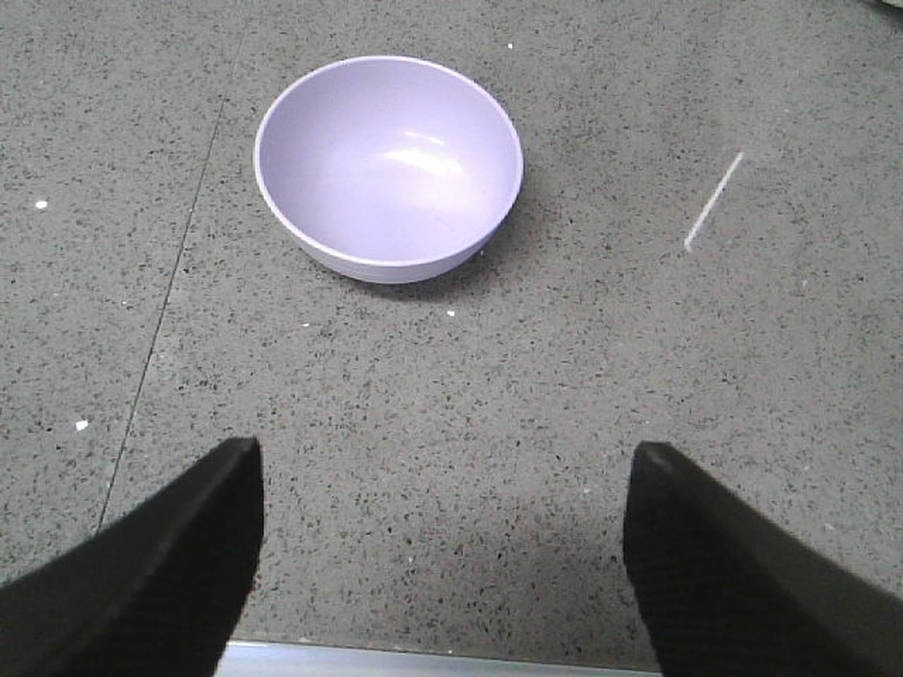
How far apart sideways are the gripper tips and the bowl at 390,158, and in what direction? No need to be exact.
That's 3 centimetres to the left.
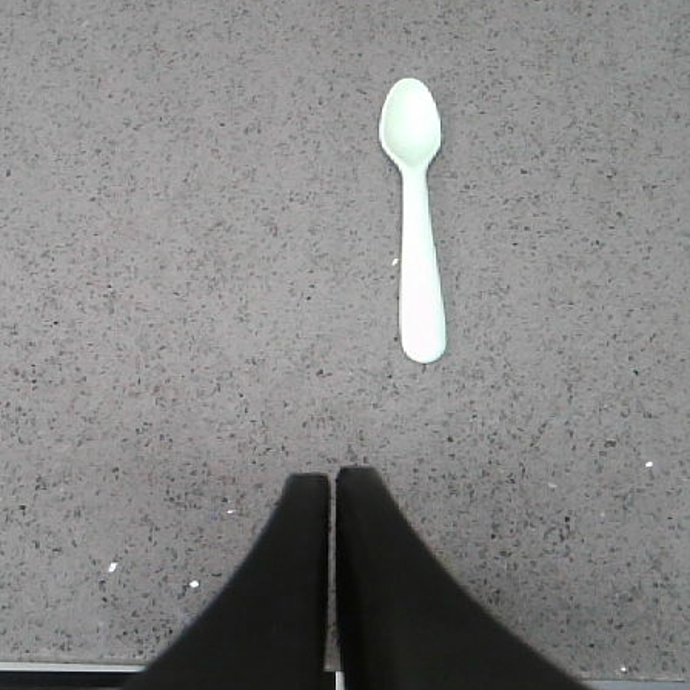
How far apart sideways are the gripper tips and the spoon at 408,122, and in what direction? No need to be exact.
That's 5 centimetres to the right.
